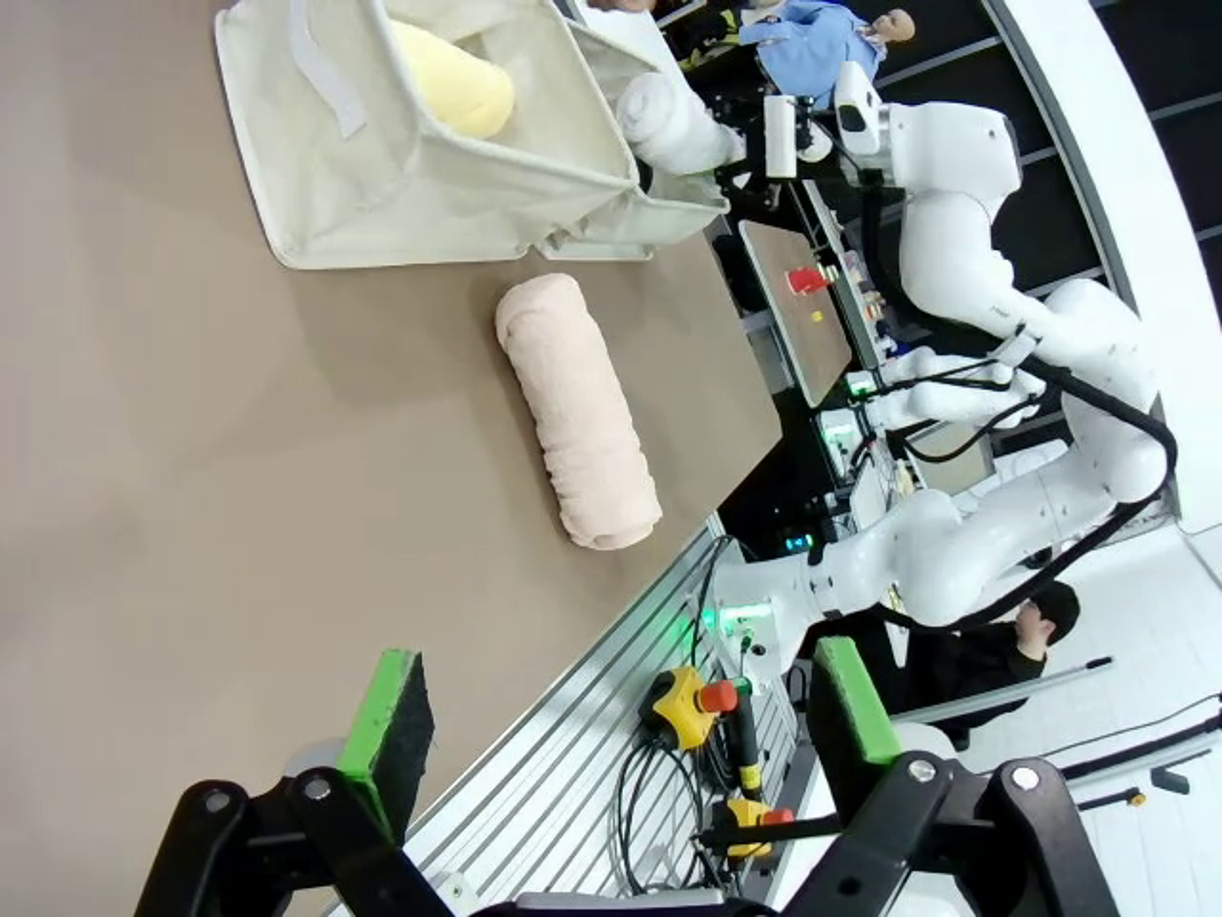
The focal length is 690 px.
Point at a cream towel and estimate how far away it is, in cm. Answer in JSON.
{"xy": [548, 335], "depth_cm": 50.6}
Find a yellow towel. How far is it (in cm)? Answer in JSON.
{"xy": [468, 90], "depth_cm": 47.8}
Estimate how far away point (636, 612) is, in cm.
87.1
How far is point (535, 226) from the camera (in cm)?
55.2
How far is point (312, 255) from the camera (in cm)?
38.3
